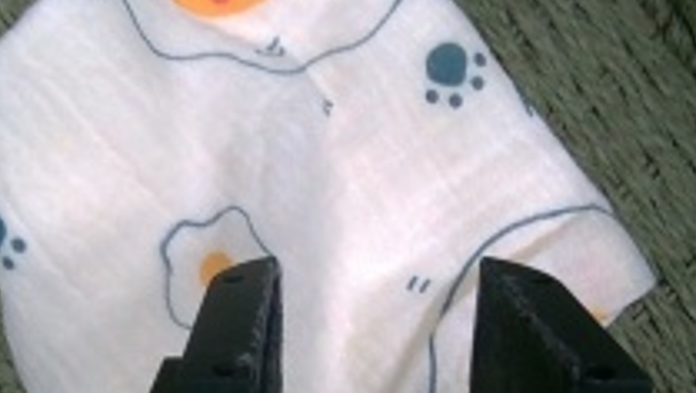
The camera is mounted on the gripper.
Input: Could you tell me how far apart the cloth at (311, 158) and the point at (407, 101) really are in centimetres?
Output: 2.8 cm
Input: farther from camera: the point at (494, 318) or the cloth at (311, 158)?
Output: the cloth at (311, 158)
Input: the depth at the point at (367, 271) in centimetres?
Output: 17.1 cm
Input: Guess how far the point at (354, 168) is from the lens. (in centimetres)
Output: 17.4 cm
